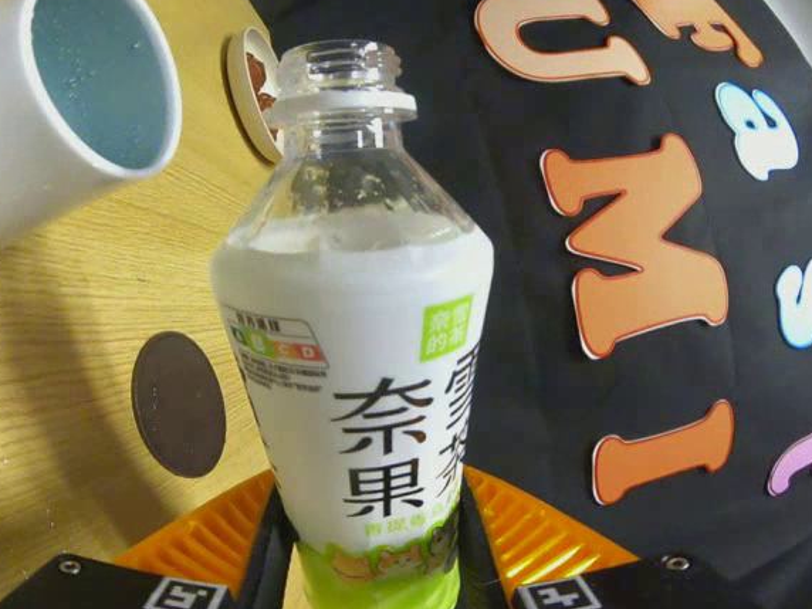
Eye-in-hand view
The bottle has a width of 49mm.
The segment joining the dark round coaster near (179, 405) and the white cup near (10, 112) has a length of 236mm.
